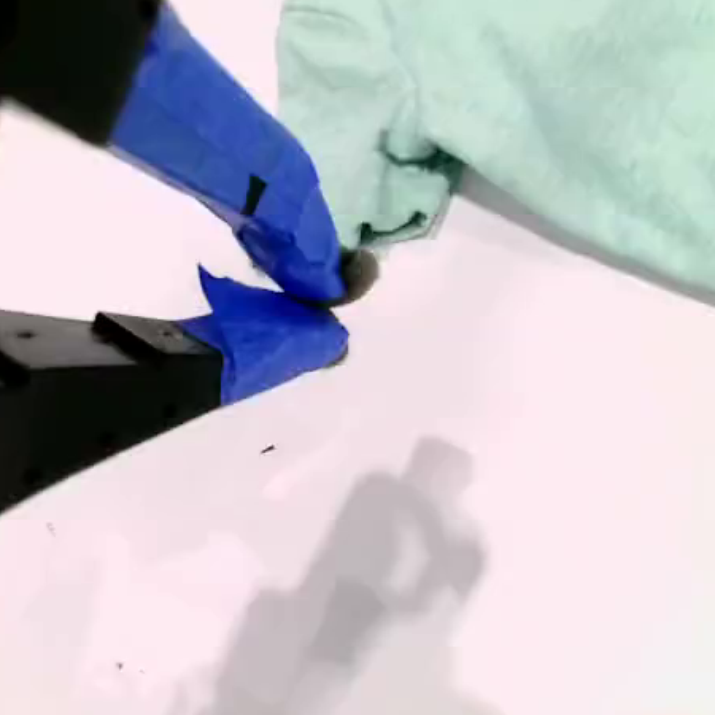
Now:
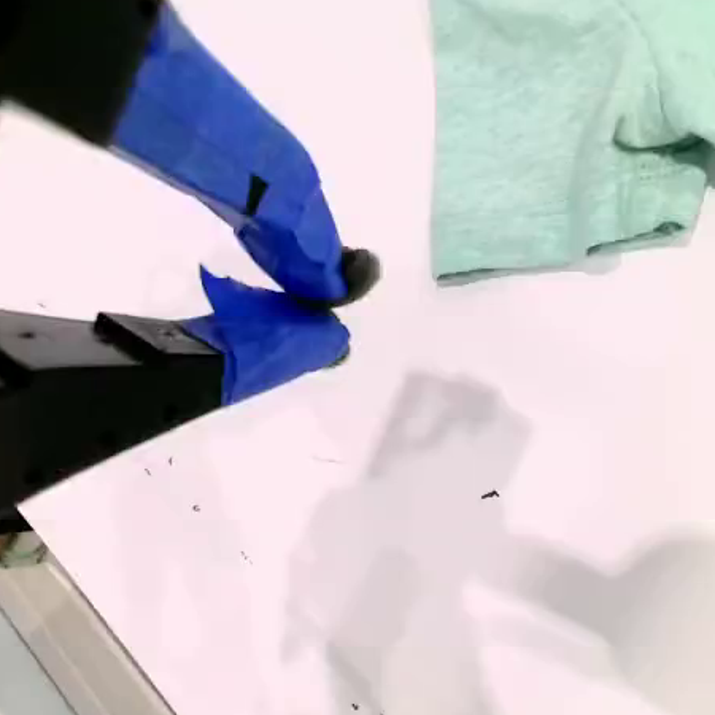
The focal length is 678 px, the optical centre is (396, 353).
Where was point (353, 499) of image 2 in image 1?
[133, 493]
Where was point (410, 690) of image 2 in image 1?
[128, 668]
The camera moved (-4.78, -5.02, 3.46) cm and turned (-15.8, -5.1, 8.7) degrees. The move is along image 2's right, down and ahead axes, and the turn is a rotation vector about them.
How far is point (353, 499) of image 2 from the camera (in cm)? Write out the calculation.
In image 1: (133, 493)
Lens distortion: too large to triangulate
Estimated depth ≈ 20.0 cm
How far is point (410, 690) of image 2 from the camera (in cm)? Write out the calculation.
In image 1: (128, 668)
Lens distortion: too large to triangulate
Estimated depth ≈ 18.2 cm
